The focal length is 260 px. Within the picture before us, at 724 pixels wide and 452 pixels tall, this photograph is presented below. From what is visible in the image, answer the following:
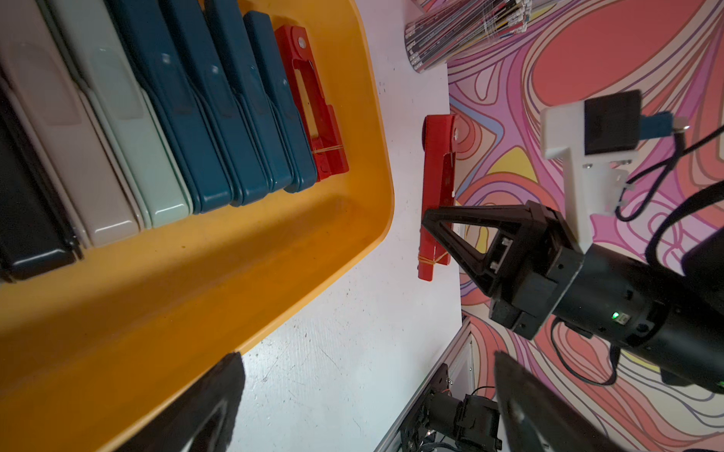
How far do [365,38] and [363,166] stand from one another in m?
0.122

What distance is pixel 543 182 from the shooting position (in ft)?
1.926

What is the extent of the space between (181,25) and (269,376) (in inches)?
10.87

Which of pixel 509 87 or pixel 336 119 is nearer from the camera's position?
pixel 336 119

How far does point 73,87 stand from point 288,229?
0.554 feet

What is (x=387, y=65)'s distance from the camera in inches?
16.23

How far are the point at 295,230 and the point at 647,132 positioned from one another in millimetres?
276

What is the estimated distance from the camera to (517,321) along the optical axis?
170 millimetres

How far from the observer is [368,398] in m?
0.376

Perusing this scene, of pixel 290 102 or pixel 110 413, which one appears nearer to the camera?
pixel 110 413

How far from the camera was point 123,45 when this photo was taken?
14.8cm

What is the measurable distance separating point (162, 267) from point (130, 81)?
0.371 feet

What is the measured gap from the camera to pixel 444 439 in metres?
0.475

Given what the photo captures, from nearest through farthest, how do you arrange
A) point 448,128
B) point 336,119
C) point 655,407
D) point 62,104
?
point 62,104 → point 448,128 → point 336,119 → point 655,407

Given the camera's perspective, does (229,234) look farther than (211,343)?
Yes

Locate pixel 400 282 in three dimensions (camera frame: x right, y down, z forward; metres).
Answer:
(0.066, 0.091, 0.443)

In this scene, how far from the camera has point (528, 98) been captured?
58.1cm

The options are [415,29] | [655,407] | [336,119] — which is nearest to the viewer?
[336,119]

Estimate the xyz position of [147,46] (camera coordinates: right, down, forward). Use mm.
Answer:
(-127, -100, 151)

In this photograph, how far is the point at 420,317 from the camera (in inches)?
19.76

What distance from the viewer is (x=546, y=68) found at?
554mm

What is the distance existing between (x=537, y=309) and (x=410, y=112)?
39.8cm

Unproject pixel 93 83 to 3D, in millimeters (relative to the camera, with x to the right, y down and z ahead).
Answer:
(-141, -70, 134)
